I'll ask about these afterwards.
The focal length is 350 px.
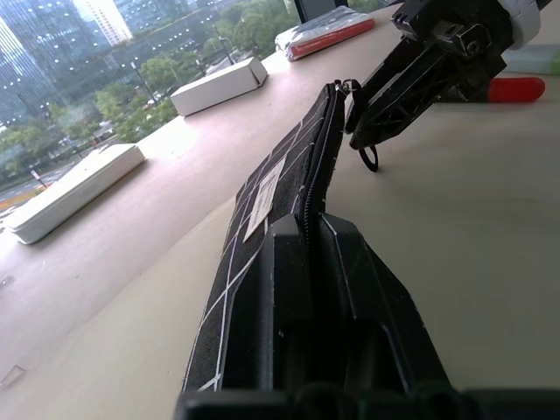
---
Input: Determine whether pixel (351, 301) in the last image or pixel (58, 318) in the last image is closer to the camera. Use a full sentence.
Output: Out of pixel (351, 301) in the last image and pixel (58, 318) in the last image, closest to the camera is pixel (351, 301) in the last image.
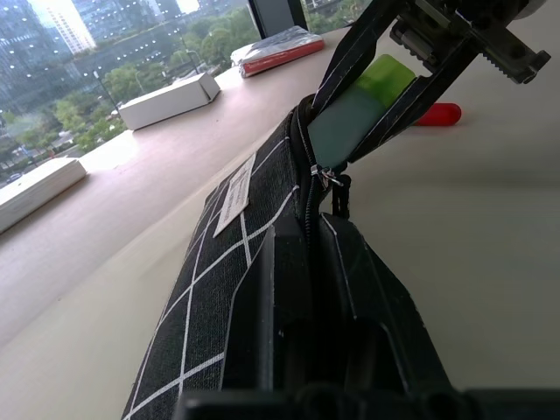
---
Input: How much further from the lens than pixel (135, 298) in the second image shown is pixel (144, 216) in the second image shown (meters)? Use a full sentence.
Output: From the camera, pixel (144, 216) in the second image shown is more distant than pixel (135, 298) in the second image shown by 0.09 meters.
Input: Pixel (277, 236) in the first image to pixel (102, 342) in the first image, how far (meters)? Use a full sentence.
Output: Pixel (277, 236) in the first image and pixel (102, 342) in the first image are 0.18 meters apart.
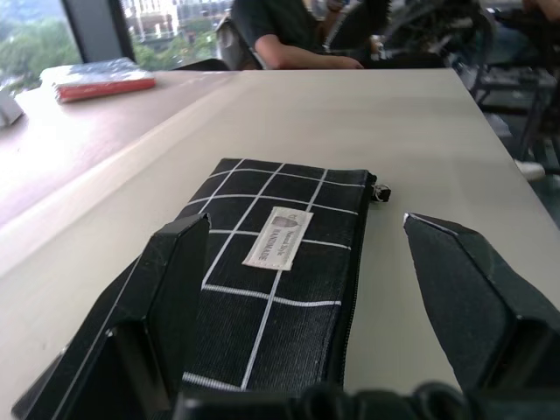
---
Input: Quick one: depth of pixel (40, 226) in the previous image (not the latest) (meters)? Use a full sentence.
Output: Pixel (40, 226) in the previous image (not the latest) has a depth from the camera of 0.38 meters.
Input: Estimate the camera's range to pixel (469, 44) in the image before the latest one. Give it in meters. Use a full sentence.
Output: The estimated depth of pixel (469, 44) in the image before the latest one from the camera is 0.15 meters.
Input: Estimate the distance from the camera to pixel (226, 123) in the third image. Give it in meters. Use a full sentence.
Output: The distance between the lens and pixel (226, 123) in the third image is 0.40 meters.
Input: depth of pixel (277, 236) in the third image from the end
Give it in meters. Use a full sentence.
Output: Looking through the camera, pixel (277, 236) in the third image from the end is about 0.08 meters away.
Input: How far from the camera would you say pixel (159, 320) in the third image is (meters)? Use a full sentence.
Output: The photo places pixel (159, 320) in the third image at a depth of 0.06 meters.
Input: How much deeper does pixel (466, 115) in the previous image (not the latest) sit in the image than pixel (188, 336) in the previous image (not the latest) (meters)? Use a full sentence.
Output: The camera's distance to pixel (466, 115) in the previous image (not the latest) is greater than its distance to pixel (188, 336) in the previous image (not the latest) by 0.10 meters.
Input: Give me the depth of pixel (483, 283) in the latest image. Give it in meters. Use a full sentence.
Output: Pixel (483, 283) in the latest image has a depth from the camera of 0.07 meters.
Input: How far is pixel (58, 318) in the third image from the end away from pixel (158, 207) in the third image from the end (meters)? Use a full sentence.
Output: The estimated distance from pixel (158, 207) in the third image from the end to pixel (58, 318) in the third image from the end is 0.13 meters.
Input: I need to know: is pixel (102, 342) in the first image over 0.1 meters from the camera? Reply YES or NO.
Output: YES
